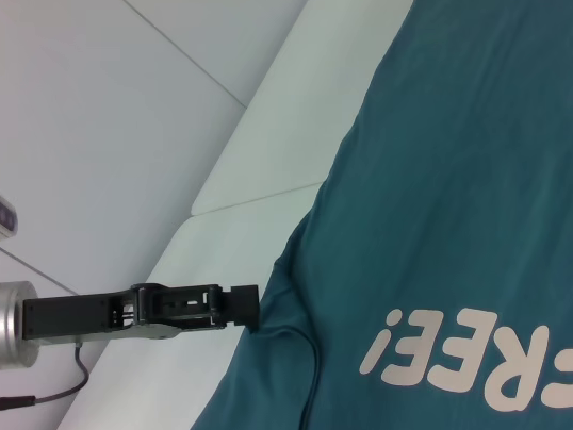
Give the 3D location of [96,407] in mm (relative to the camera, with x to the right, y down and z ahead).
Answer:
(-221, 224, 761)

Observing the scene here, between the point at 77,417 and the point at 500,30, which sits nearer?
the point at 500,30

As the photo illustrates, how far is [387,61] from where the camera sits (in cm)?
69.8

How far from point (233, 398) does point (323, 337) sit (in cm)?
9.7

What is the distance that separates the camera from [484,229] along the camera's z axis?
1.415 ft

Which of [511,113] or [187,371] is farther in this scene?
[187,371]

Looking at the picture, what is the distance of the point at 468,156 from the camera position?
0.49 meters

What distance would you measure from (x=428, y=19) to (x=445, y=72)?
11.7 cm

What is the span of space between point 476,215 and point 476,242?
25 millimetres

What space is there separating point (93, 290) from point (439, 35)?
1.824 ft

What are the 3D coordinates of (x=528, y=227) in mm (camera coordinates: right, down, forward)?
(151, 8, 401)

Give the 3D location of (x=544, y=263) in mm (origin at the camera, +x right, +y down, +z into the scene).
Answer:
(150, 28, 375)

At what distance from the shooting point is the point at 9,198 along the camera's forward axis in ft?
2.74

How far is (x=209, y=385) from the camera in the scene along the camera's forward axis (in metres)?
0.59

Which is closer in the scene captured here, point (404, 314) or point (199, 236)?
point (404, 314)

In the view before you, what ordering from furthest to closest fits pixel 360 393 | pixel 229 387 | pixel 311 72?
pixel 311 72, pixel 229 387, pixel 360 393

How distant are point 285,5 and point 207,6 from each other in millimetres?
149

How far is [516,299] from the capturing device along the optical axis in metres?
0.38

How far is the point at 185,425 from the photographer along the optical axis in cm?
57.9

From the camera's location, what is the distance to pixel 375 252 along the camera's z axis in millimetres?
510

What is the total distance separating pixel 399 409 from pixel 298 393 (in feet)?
0.34

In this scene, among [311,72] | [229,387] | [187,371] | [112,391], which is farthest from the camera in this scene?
[311,72]

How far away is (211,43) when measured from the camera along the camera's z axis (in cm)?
101.0
